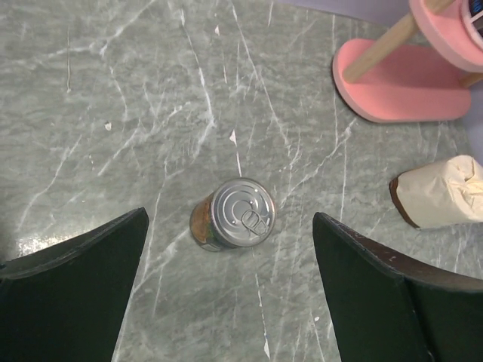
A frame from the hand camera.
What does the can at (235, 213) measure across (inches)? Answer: 2.7 in.
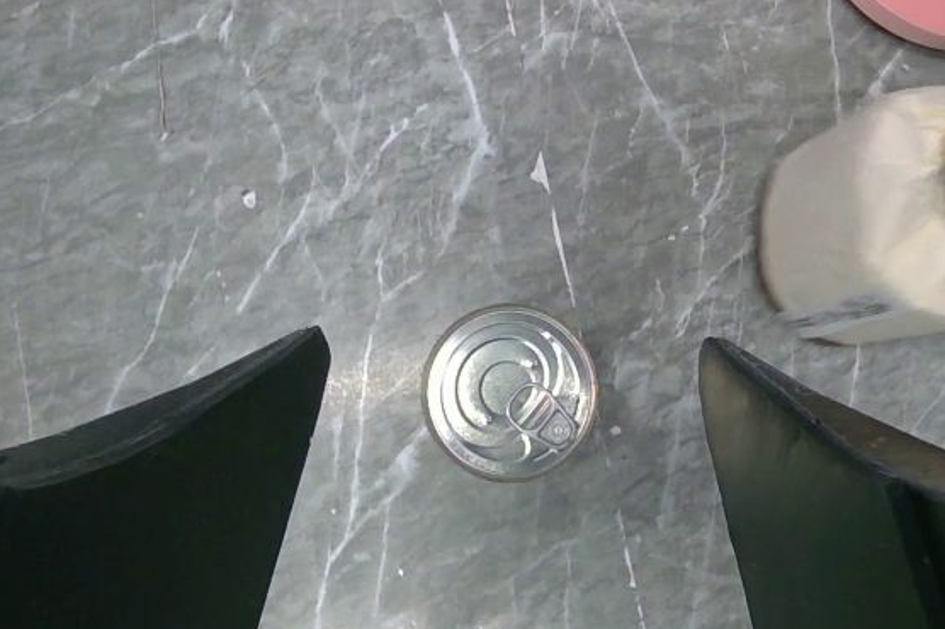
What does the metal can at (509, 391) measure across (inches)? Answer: 2.9 in.
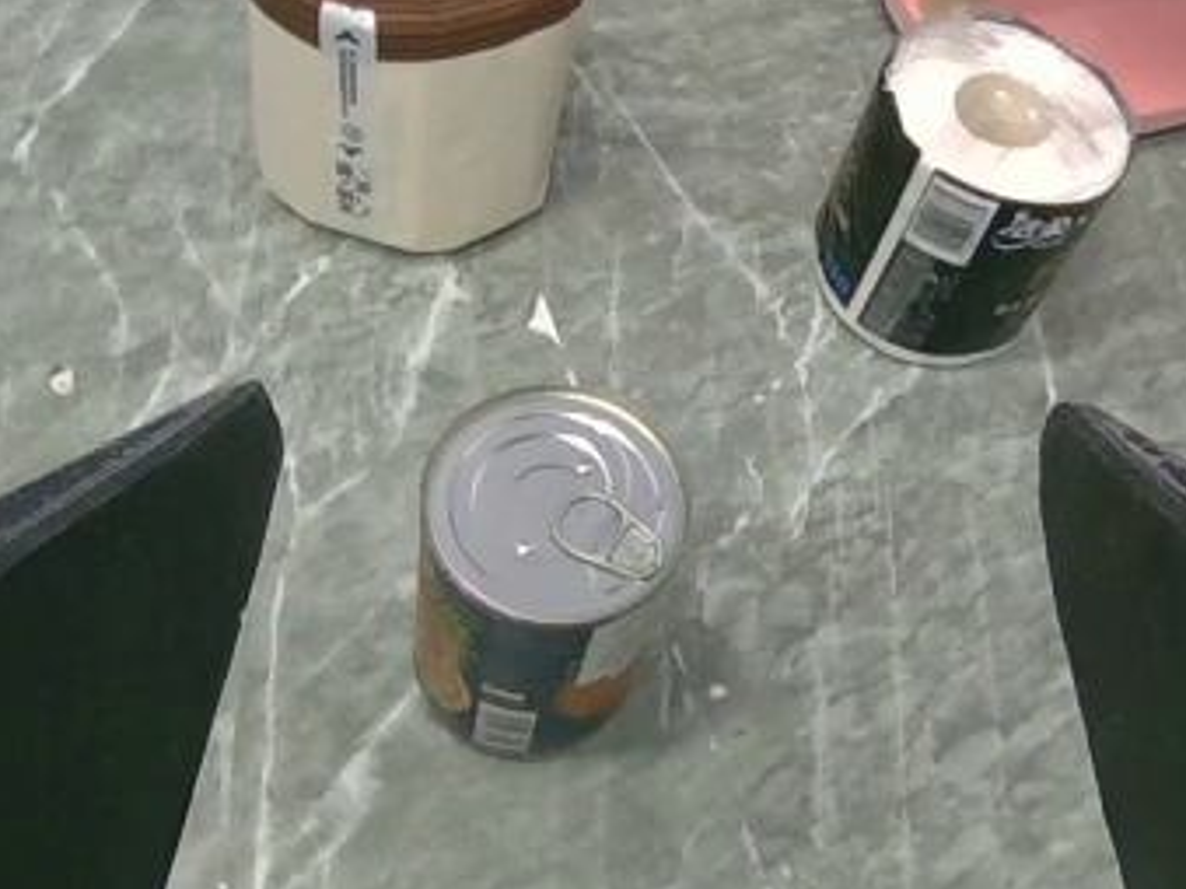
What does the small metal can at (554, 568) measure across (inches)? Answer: 2.7 in.
